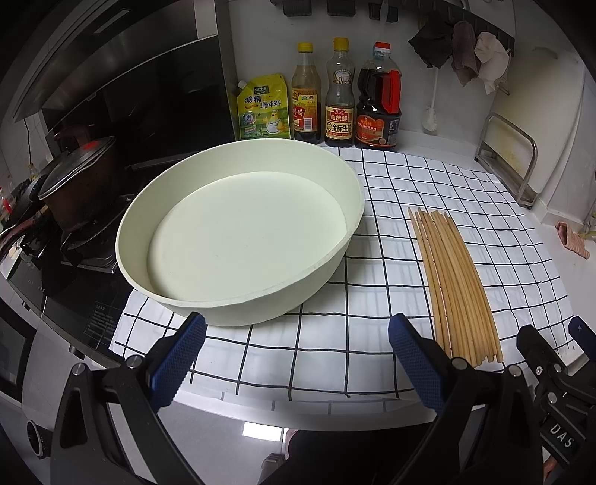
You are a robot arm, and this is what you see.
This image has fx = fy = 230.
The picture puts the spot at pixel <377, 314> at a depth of 21.5 cm.
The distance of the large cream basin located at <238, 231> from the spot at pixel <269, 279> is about 8.1 cm.
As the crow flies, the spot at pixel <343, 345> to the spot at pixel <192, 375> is 14.4 cm.
